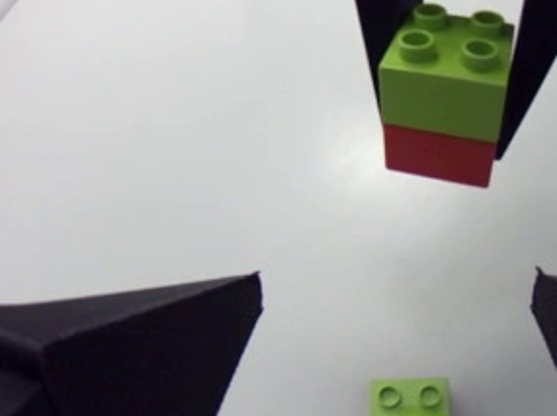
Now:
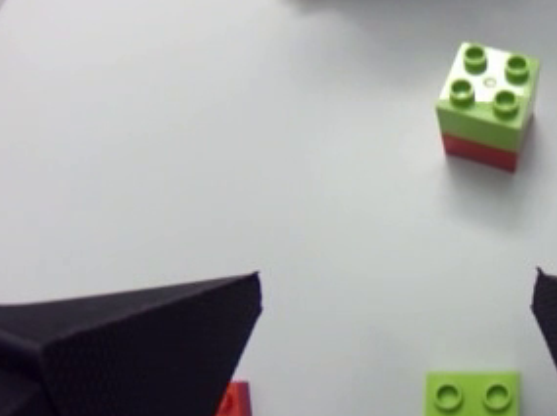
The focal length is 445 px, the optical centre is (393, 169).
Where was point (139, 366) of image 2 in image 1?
on the gripper
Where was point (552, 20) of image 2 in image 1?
hidden
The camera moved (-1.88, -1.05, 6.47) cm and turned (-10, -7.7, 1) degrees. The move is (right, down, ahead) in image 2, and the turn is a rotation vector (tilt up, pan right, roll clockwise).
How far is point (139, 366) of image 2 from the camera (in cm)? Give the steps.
Match in image 1: it moves with the camera, so can't triangulate
Depth ≈ 5.8 cm
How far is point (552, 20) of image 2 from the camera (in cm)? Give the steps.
Match in image 1: hidden, so can't triangulate
Depth ≈ 20.7 cm
